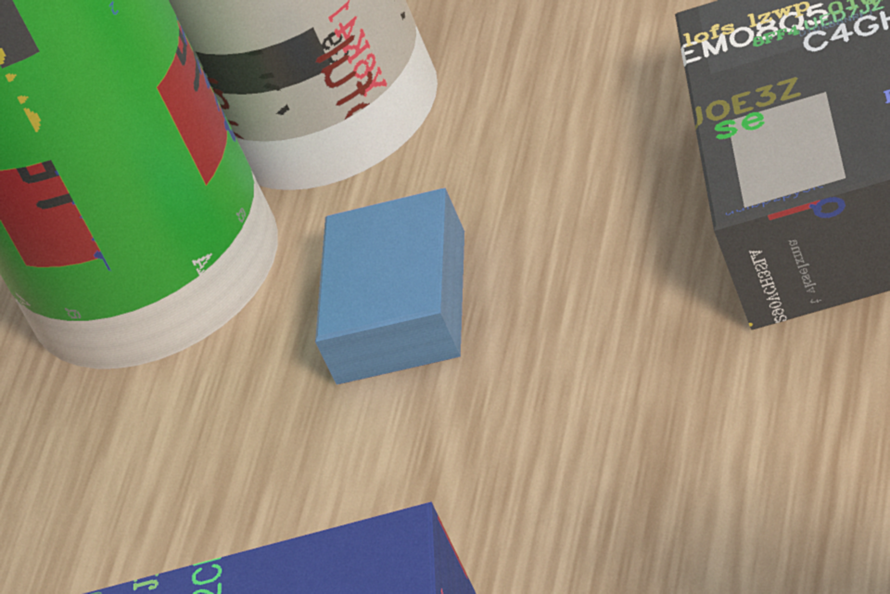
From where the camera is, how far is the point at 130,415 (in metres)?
0.719

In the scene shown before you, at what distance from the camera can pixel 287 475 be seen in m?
0.689

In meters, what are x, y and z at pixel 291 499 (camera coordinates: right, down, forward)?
(-0.031, 0.041, 0.683)

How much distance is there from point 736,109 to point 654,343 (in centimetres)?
5.0

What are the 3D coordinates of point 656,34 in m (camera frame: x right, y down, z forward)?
(0.048, -0.059, 0.754)

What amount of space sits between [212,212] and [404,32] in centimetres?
6.6

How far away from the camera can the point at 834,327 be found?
667 mm

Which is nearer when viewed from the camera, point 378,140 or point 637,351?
point 637,351

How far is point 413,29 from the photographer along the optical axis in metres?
0.757

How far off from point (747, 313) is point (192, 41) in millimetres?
144

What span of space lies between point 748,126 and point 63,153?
141 millimetres

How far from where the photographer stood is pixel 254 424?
2.308 feet

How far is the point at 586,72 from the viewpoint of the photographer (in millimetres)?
752

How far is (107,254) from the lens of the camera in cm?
70.9

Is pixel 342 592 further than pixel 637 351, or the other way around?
pixel 637 351

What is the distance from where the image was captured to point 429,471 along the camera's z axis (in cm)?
67.6

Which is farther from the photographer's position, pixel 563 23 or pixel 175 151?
pixel 563 23

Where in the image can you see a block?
(391,287)
